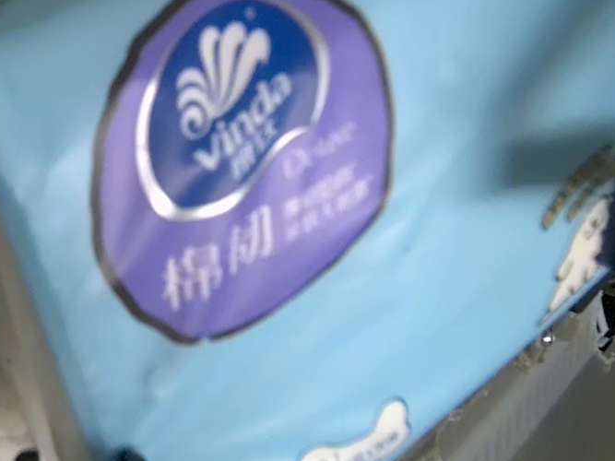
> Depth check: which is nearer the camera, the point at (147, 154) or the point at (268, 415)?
The point at (147, 154)
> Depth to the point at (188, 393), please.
9.4 centimeters
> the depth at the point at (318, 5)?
8.9 centimeters
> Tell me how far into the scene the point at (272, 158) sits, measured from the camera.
9.1 centimeters
